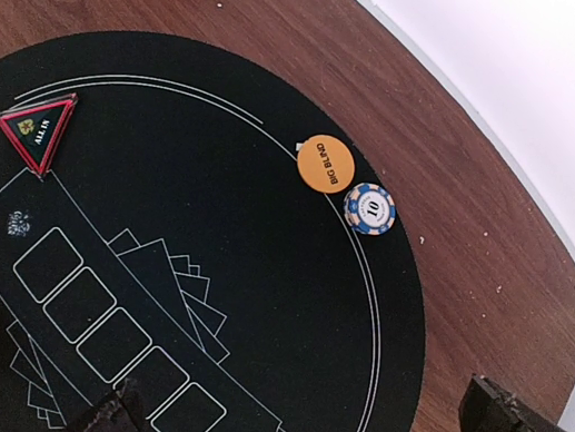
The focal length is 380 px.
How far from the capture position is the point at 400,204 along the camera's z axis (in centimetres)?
31.9

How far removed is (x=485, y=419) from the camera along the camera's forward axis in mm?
79

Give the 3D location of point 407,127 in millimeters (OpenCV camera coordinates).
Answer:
(114, -84, 341)

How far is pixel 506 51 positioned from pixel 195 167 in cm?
32.0

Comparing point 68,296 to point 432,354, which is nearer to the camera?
point 68,296

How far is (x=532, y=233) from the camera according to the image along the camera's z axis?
0.374 metres

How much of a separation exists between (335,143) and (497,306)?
233 mm

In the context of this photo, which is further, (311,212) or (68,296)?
(311,212)

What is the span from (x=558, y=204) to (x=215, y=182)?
1.383ft

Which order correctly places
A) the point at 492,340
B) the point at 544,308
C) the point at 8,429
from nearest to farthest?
the point at 8,429 < the point at 492,340 < the point at 544,308

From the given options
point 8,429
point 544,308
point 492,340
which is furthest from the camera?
point 544,308

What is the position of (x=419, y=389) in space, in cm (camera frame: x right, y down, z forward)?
(11.3, 15.0, 28.9)

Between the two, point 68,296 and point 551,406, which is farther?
point 551,406

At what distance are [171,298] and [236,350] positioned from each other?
0.057 m

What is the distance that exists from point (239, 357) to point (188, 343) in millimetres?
37

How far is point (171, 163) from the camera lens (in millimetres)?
263

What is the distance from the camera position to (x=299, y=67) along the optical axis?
316mm

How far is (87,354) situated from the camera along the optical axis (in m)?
0.218

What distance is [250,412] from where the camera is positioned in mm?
244

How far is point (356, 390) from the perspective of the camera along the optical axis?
10.68 inches

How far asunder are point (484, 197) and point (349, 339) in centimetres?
20.9

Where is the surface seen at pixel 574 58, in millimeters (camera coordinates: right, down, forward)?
(272, -148, 263)

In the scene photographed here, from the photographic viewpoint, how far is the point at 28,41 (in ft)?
0.794
